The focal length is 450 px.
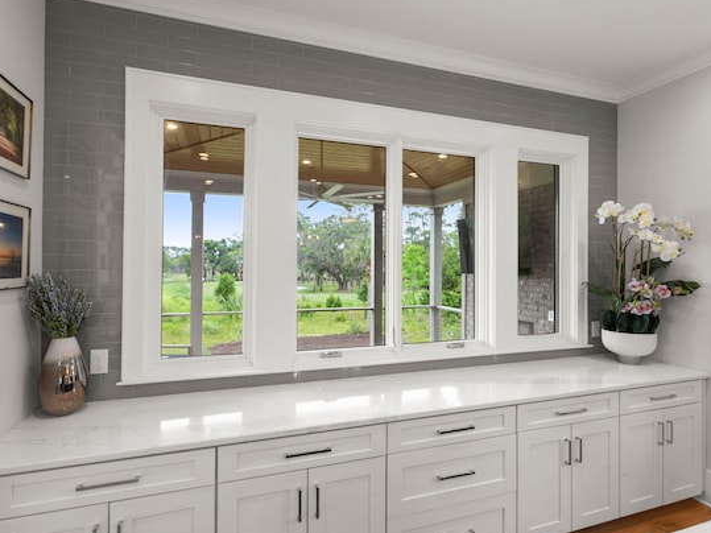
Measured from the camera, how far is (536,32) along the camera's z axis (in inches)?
101

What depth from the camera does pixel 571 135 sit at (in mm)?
3198

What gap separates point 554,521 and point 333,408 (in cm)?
136

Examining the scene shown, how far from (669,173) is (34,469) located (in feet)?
12.3

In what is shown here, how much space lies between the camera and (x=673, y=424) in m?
2.69

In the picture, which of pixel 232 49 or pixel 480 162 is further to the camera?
pixel 480 162

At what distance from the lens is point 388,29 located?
2.54 m

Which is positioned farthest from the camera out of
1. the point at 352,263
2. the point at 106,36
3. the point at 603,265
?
the point at 603,265

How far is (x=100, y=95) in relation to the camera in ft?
7.08

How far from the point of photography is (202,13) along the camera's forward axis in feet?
7.46

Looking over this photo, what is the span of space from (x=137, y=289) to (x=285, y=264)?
73 cm

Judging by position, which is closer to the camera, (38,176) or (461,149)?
(38,176)

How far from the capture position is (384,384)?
8.21 feet

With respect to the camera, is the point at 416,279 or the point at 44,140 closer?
the point at 44,140

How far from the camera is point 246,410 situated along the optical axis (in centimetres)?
206

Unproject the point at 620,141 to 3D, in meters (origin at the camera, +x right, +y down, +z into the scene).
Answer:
(1.97, -0.93, 3.35)

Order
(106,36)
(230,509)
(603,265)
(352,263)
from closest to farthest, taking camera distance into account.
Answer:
(230,509), (106,36), (352,263), (603,265)

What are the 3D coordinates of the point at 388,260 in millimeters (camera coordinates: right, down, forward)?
(203, -37, 2789)

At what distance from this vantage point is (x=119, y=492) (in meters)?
1.65

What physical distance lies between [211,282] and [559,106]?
2625 millimetres

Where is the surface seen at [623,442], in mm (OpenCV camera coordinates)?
(1510, 992, 2548)

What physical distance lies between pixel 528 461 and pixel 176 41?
109 inches

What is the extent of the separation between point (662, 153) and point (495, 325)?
5.40 ft
